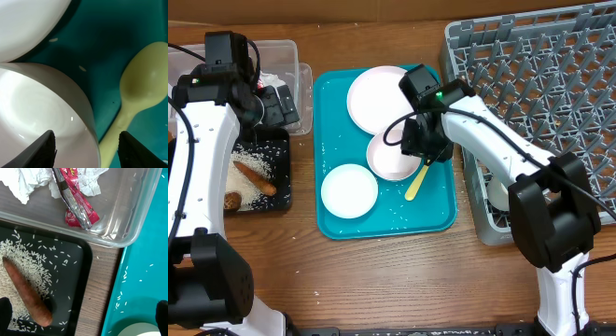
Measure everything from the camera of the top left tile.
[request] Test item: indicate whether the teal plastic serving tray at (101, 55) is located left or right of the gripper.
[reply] right
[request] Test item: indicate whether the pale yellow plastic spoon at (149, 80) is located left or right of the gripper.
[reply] right
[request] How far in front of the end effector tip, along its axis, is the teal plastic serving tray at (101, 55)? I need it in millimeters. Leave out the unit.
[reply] 38
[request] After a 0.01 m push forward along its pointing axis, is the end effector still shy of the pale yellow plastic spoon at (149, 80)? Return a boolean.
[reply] True
